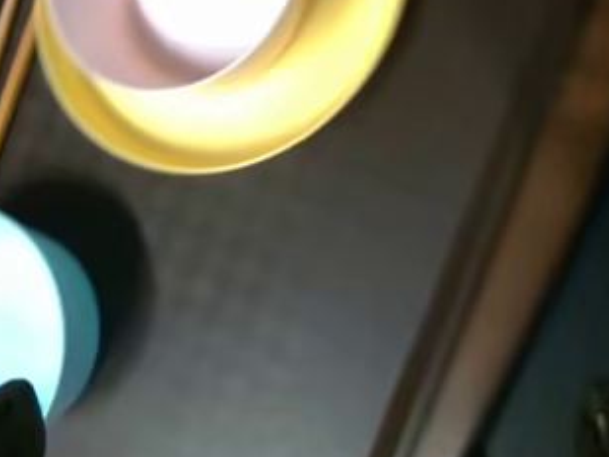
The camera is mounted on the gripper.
Q: Is the point at 278,103 farther from the camera than the point at 606,290, or is it the other way around?
A: Measured from the camera, the farther of the point at 278,103 and the point at 606,290 is the point at 278,103.
Q: Let me know the depth of the point at 83,227. (Unit: cm)
A: The depth of the point at 83,227 is 32 cm.
Q: Estimate the distance between the camera and the point at 261,312. (Unit: cm)
A: The point at 261,312 appears at a camera distance of 29 cm.
Q: How far is the point at 491,412 from me, looking through this camera in cm?
A: Measured from the camera, the point at 491,412 is 27 cm away.
Q: What's the length of the vector from the point at 200,186 to the point at 69,142 in cm?
A: The distance separating the point at 200,186 and the point at 69,142 is roughly 8 cm.
Q: From where this photo was taken, how far away is the point at 200,186 in cm?
A: The distance from the camera to the point at 200,186 is 31 cm.
Q: At what distance from the camera does the point at 69,142 appear in cm?
A: The point at 69,142 sits 33 cm from the camera.
